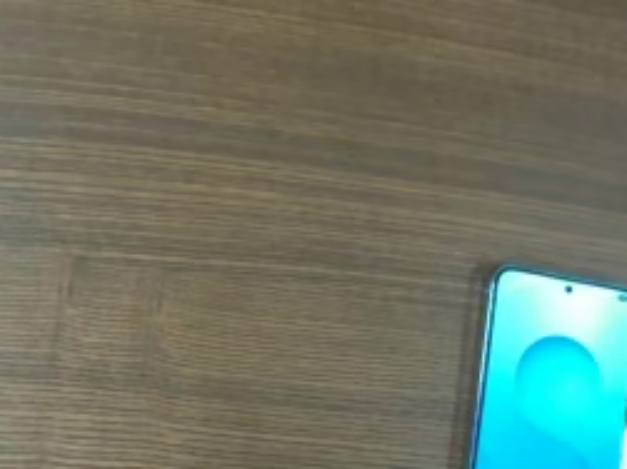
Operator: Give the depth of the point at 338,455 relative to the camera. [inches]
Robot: Approx. 13.3 in
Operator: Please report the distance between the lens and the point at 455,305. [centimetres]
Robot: Approx. 36.2 cm
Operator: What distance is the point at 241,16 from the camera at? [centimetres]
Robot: Approx. 35.1 cm
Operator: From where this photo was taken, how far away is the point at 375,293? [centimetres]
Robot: Approx. 35.1 cm
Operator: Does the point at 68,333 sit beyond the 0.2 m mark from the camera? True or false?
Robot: True
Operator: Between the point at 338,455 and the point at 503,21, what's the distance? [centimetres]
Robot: Approx. 21.0 cm
